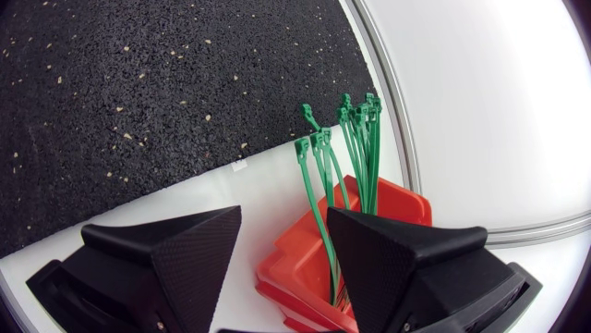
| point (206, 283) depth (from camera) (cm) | 7 |
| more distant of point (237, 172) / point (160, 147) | point (237, 172) |
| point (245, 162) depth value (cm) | 18 |
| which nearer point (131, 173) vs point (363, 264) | point (363, 264) |
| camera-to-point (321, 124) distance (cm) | 24 |
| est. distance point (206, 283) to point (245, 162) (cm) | 12 |
